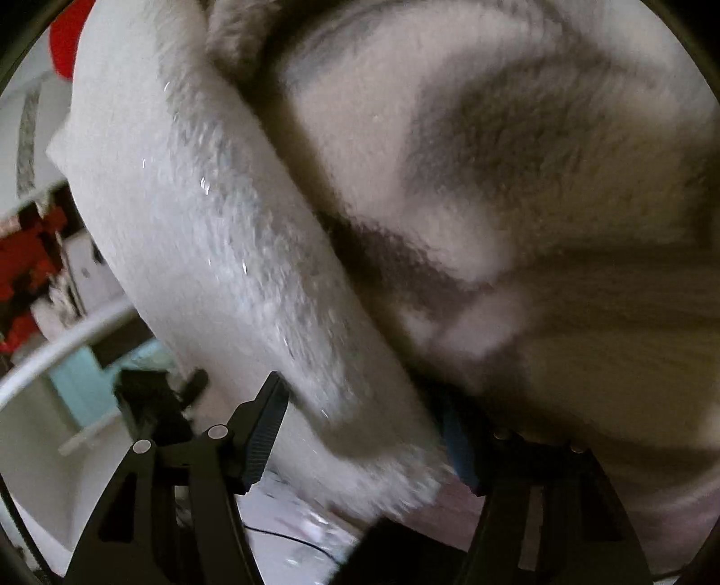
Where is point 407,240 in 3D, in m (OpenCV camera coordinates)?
(0.013, -0.018, 0.072)

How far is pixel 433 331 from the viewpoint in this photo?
3.32 inches

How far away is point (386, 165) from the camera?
6.3cm

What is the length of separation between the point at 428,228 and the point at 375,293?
1.25 inches

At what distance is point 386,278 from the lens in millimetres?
85

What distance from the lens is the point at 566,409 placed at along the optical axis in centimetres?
6.5

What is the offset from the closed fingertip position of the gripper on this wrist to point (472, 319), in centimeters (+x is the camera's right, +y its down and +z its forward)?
(3.0, -3.3, -5.7)

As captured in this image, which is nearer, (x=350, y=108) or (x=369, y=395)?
(x=350, y=108)

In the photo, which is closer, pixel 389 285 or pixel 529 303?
pixel 529 303

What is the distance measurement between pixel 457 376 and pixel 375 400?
0.030m

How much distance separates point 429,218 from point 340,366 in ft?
0.181

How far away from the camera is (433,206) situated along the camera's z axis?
0.204 ft

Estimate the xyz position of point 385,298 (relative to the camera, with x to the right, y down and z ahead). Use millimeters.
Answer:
(9, -2, 90)

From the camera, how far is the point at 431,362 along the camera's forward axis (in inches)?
3.66

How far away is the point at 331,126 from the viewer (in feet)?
0.210

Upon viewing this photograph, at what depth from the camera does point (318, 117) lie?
0.065 metres

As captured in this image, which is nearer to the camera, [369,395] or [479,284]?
[479,284]

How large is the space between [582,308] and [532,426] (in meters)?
0.051

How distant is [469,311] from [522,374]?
0.027m

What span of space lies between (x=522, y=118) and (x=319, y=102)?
5.3 centimetres

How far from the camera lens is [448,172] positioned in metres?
0.054

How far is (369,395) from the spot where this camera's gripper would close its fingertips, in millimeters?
36

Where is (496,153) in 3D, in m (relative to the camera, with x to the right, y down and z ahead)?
(0.028, -0.031, 0.045)
